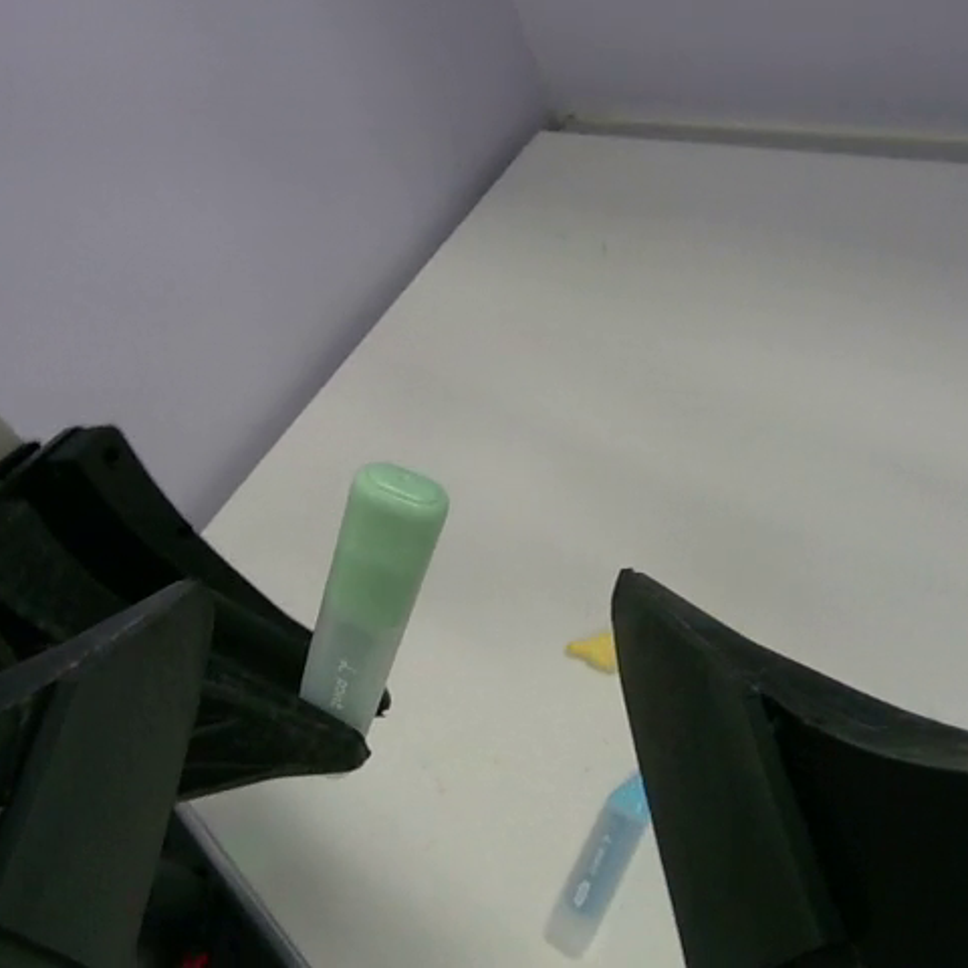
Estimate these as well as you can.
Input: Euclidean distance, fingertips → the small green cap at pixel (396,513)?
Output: That's about 3.8 cm.
